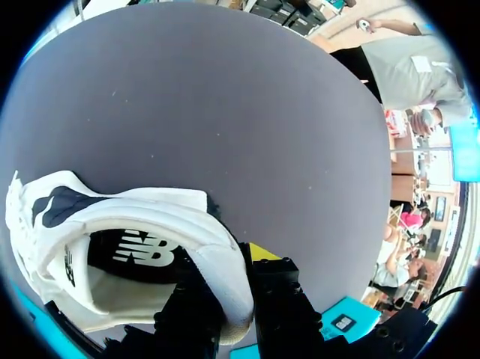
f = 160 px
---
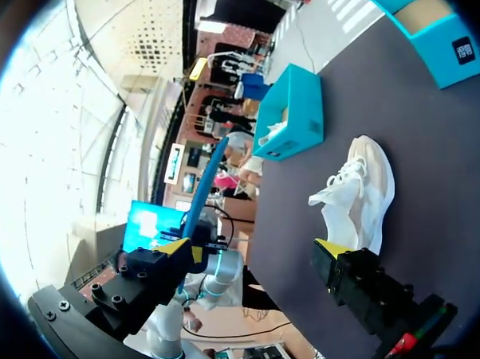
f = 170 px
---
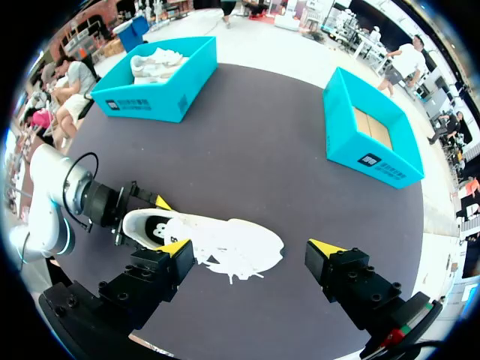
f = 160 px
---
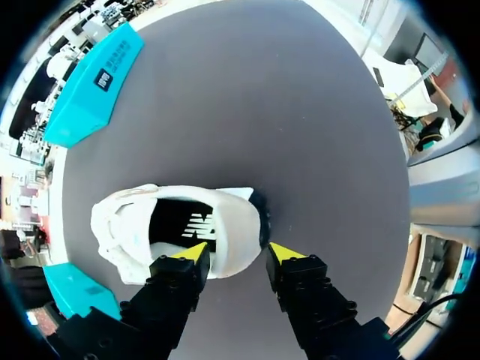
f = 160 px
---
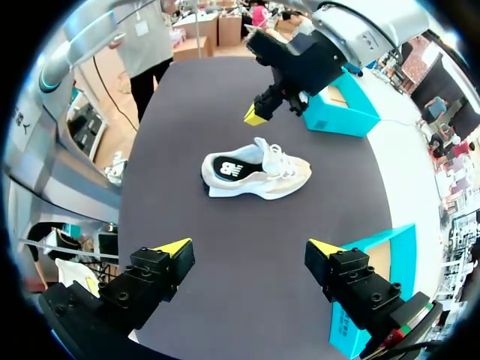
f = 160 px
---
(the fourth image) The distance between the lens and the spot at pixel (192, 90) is 247 mm.
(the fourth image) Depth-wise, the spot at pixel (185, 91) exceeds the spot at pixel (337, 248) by 66 mm.
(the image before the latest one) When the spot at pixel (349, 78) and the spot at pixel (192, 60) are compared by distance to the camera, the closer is the spot at pixel (349, 78).
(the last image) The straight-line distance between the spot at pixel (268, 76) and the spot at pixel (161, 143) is 567 mm.
